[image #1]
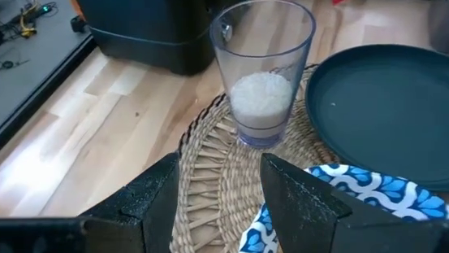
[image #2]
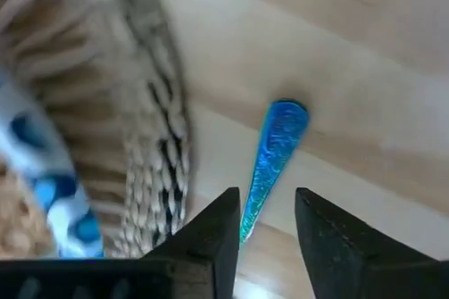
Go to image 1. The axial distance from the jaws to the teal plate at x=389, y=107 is 19.4 cm.
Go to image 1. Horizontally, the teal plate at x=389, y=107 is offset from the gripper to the right.
